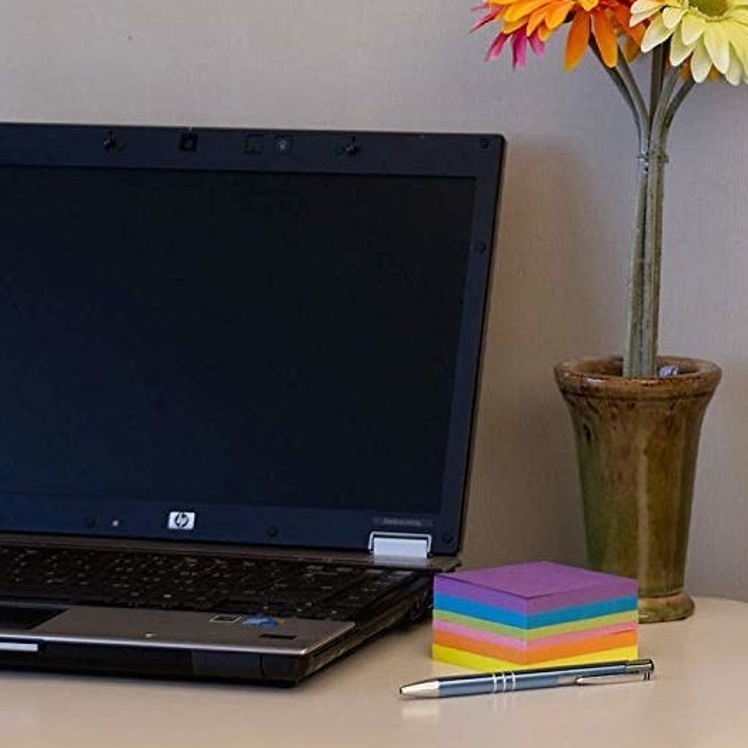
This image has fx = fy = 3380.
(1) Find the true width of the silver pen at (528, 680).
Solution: About 1 centimeter, judging by the image.
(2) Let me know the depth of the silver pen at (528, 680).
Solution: 171 centimeters from the camera.
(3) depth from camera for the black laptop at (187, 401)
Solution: Close to 192 centimeters.
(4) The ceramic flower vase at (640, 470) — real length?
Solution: close to 14 centimeters
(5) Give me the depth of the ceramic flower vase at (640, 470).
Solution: Roughly 184 centimeters from the viewpoint.
